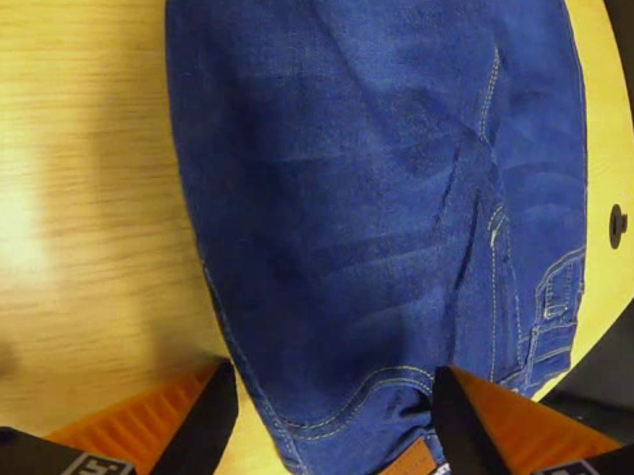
Am I right that the surface at (x=152, y=13) is closer to the camera than the surface at (x=580, y=287), or not?
=> Yep.
Which is closer to the camera if you compare the surface at (x=519, y=346) and the surface at (x=56, y=138)?
=> The surface at (x=56, y=138).
Depth-wise, which is further back, the surface at (x=603, y=148) or the surface at (x=70, y=215)?
=> The surface at (x=603, y=148).
Compute the depth of the surface at (x=139, y=325) in camera coordinates. A rough figure will do. Don't use digits.
=> One hundred twenty-eight millimetres.
Please determine how far apart the surface at (x=519, y=346) and the surface at (x=56, y=138) are. A rough figure will do. Don't use digits.
=> Two hundred eighty-seven millimetres.
How far off is the surface at (x=70, y=215) from the surface at (x=152, y=13)? A rough figure will do. Don't use digits.
=> Eighty millimetres.
how far apart the surface at (x=139, y=325) and the surface at (x=603, y=148)
A rough figure will do. Don't use digits.
=> Four hundred fifty-seven millimetres.
